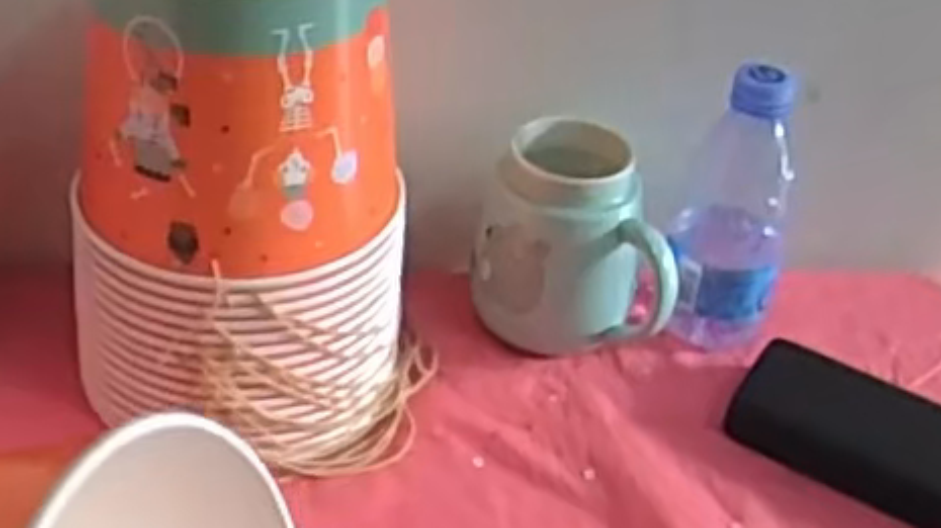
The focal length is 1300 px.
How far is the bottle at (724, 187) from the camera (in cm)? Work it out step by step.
Edges: (755, 62), (709, 349)
True size: about 15.8 cm
Size in the image = sqrt((755 - 709)^2 + (349 - 62)^2) = 291 px
Depth = focal length * true size / size in the image = 1300 * 15.8 / 291 = 70.6 cm
